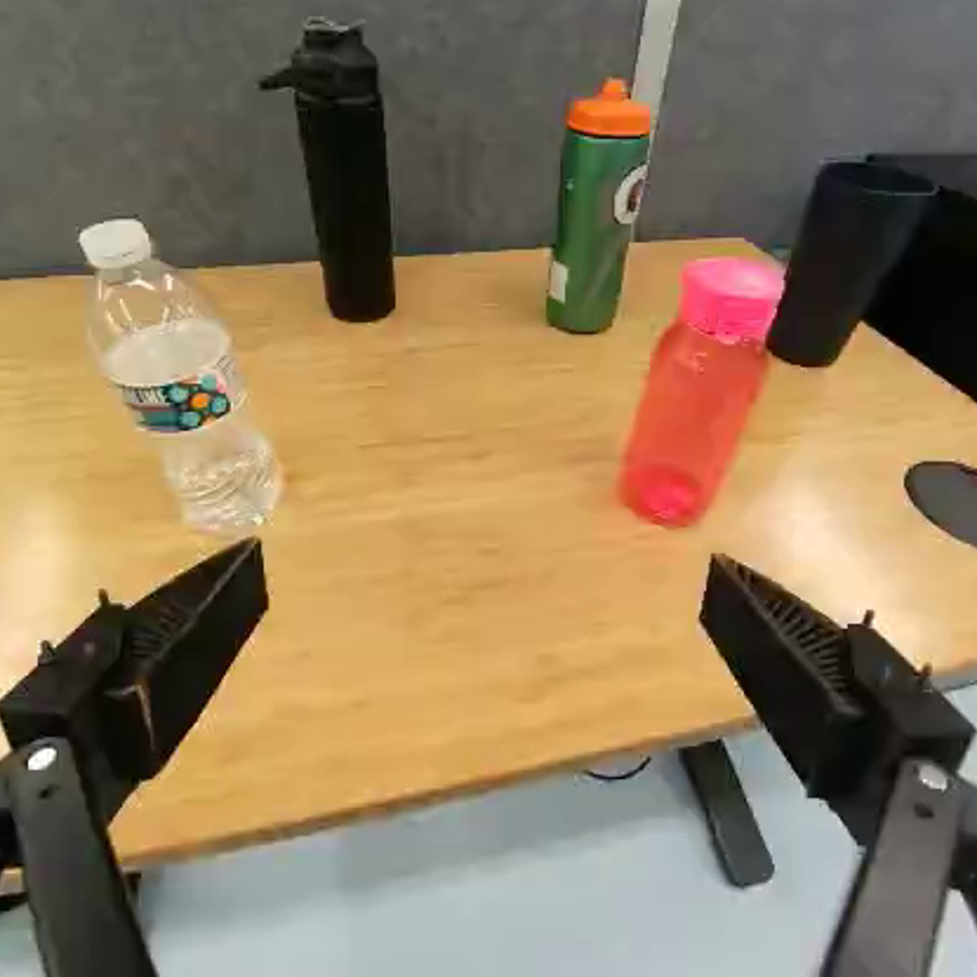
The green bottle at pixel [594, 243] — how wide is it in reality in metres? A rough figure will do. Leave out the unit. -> 0.07
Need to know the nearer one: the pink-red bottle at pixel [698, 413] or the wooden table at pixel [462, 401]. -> pink-red bottle
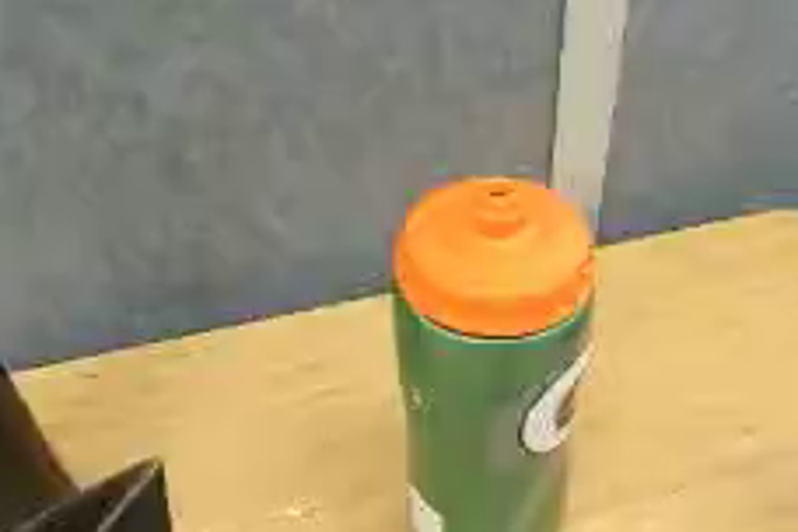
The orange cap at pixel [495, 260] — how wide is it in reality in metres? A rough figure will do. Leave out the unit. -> 0.07
